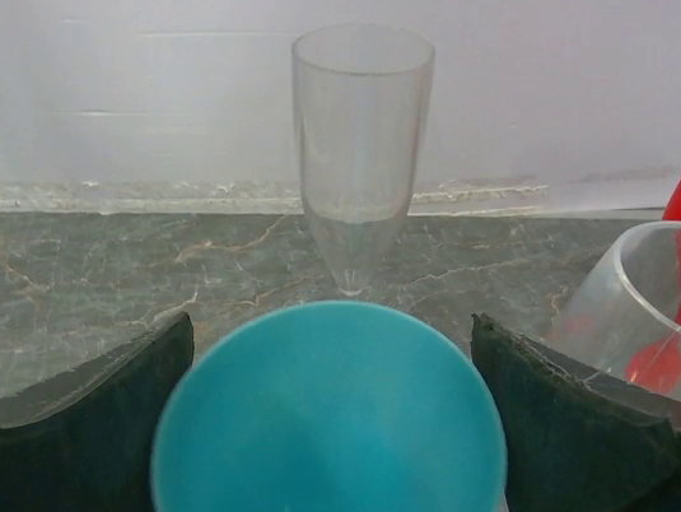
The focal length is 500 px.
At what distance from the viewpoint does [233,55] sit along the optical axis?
37.1 cm

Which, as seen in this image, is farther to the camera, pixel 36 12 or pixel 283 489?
pixel 36 12

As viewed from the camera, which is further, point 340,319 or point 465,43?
point 465,43

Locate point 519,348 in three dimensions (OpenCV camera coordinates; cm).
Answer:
(4.1, 2.1, 11.2)

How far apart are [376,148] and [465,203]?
0.294 m

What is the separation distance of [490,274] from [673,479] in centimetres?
35.1

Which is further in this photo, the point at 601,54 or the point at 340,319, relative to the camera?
the point at 601,54

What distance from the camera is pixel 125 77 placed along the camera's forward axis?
1.235 ft

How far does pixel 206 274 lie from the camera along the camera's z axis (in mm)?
392

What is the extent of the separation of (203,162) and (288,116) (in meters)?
0.085

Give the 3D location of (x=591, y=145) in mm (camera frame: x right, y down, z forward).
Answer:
(225, -98, 448)

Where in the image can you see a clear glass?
(680, 310)

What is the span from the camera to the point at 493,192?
0.467 m

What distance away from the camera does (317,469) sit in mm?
132

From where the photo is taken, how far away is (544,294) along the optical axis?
386mm

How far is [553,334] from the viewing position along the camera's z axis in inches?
7.06

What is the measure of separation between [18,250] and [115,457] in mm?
386

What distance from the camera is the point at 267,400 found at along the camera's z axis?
133mm

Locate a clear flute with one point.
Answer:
[362, 156]
